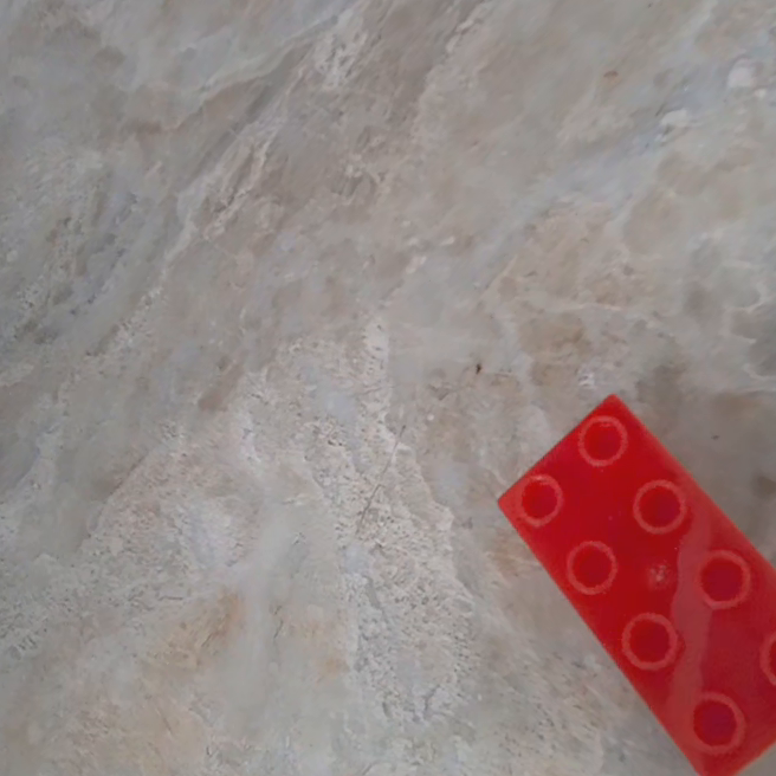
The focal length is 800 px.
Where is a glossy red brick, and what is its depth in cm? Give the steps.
Position in the image: (726, 655)
Edge pixels: (605, 649), (739, 531)
Size in the image = √((739 - 605)² + (649 - 531)²) = 179 px
Real size ≈ 3.1 cm
Depth = focal length × real size / size in the image = 800 × 3.1 / 179 = 13.9 cm
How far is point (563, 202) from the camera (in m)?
0.195
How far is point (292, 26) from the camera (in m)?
0.249
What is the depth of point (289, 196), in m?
0.234
